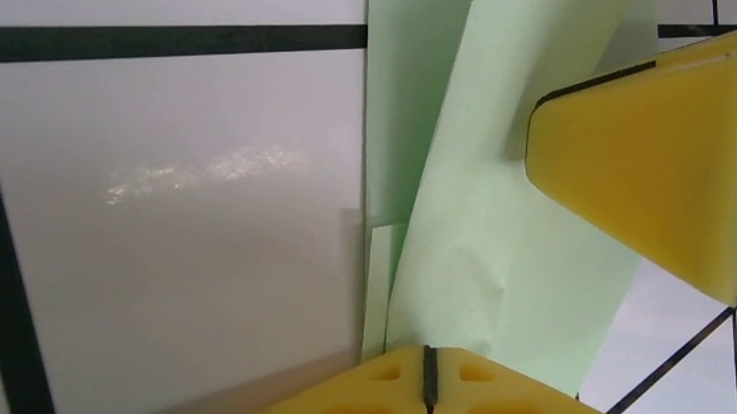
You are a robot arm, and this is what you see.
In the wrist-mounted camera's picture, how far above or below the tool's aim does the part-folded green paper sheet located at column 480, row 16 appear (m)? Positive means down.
-0.057
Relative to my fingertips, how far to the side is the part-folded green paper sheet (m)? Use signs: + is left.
-0.009
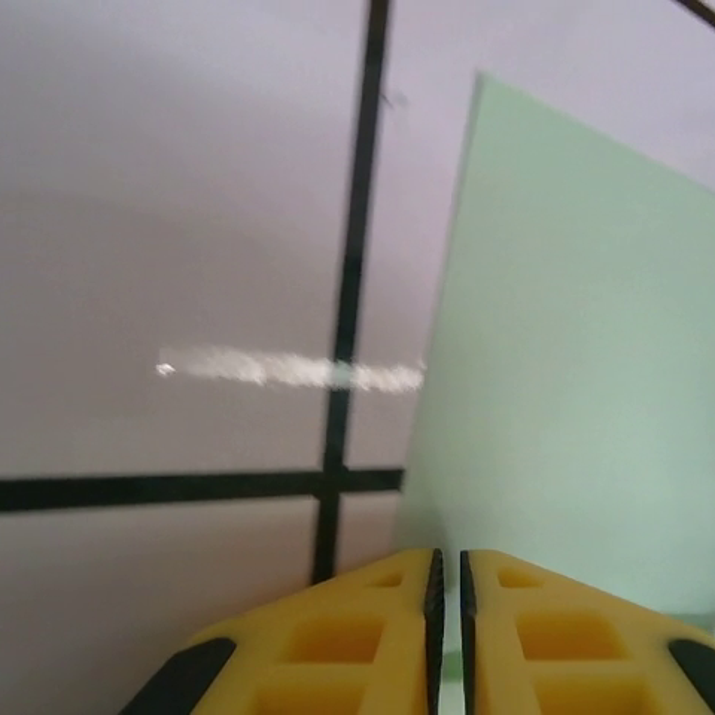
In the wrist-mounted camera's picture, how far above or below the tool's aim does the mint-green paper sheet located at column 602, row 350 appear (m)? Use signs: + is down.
-0.023
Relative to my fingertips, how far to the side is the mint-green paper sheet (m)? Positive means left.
-0.030
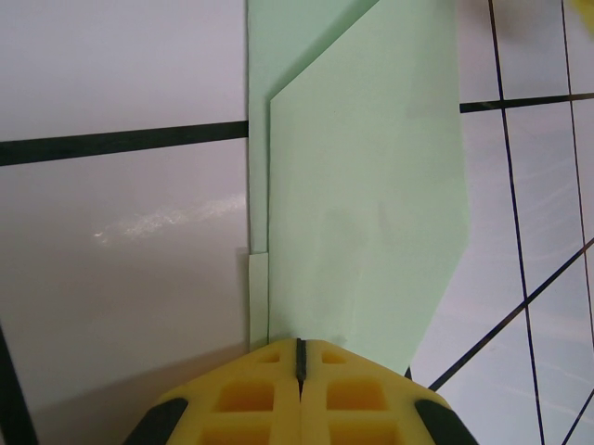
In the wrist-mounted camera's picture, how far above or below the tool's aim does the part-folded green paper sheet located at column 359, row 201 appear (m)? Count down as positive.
-0.029
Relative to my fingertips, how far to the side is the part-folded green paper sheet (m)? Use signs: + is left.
-0.018
